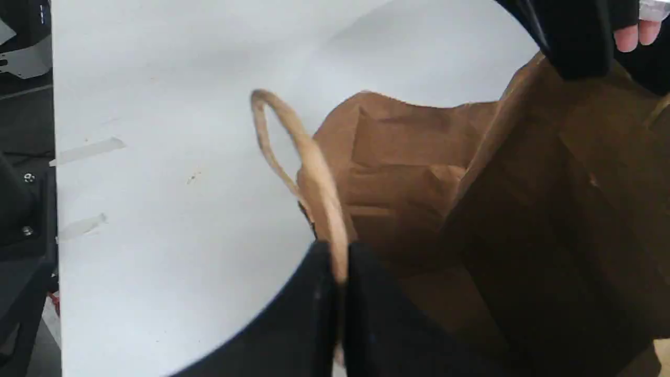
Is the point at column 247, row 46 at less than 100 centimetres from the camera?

Yep

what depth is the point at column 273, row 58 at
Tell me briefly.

Somewhere near 69.5 centimetres.

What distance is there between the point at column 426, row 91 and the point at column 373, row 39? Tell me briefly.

Somewhere around 14.1 centimetres.

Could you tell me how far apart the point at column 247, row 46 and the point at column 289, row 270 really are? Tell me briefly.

Approximately 38.5 centimetres.

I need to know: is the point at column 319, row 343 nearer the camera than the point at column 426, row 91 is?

Yep

